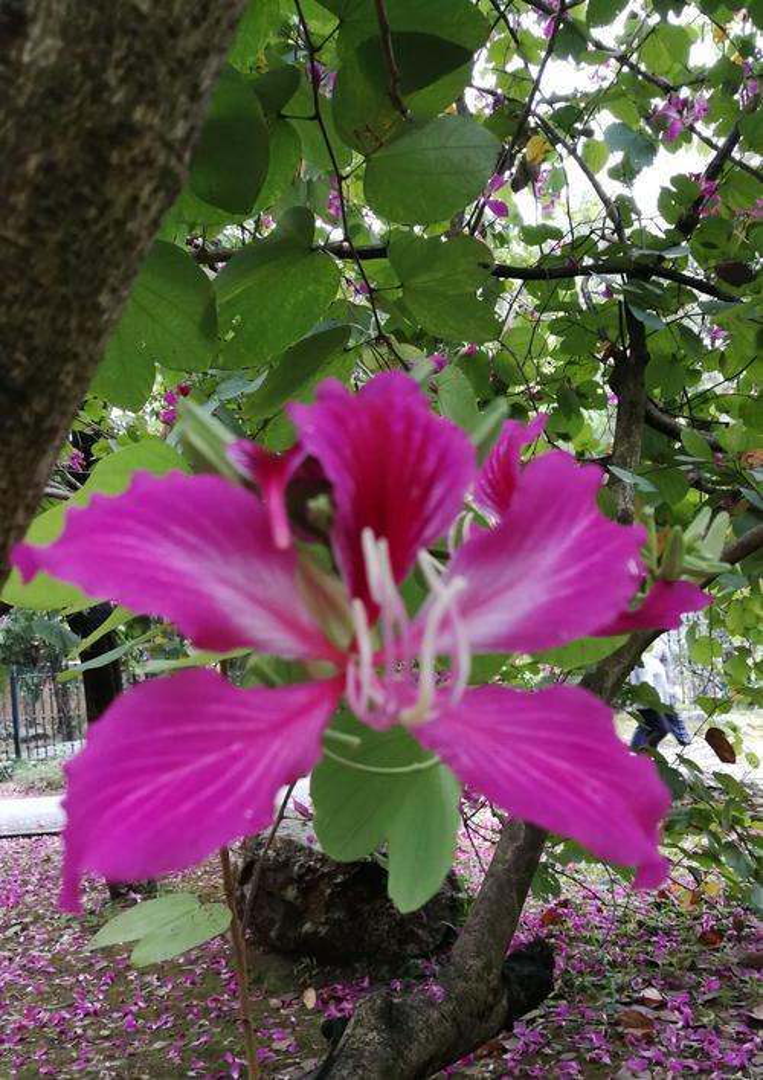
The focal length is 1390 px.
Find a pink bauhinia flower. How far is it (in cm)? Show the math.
Position in the image: (356, 629)
Endpoints: (26, 574), (698, 592)
Size in the image = √((698 − 26)² + (592 − 574)²) = 672 px
True size ≈ 13.0 cm
Depth = focal length × true size ÷ size in the image = 1390 × 13.0 ÷ 672 = 26.9 cm
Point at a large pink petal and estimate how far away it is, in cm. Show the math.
Position in the image: (186, 565)
Endpoints: (22, 543), (333, 650)
Size in the image = √((333 − 22)² + (650 − 543)²) = 329 px
True size ≈ 6.3 cm
Depth = focal length × true size ÷ size in the image = 1390 × 6.3 ÷ 329 = 26.6 cm
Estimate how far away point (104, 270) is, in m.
0.30
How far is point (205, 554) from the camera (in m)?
0.27
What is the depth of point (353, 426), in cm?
27.3
